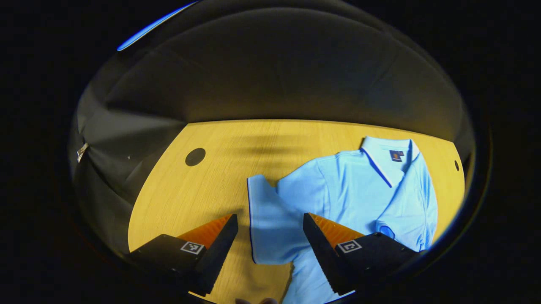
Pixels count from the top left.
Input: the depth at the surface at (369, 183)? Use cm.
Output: 17.5 centimeters
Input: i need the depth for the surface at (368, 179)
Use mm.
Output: 180 millimeters
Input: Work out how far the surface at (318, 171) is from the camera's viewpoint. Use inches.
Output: 8.2 inches
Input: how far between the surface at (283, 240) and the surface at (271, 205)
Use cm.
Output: 6.2 centimeters
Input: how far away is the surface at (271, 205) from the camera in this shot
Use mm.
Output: 186 millimeters
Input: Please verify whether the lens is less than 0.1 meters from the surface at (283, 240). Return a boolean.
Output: False
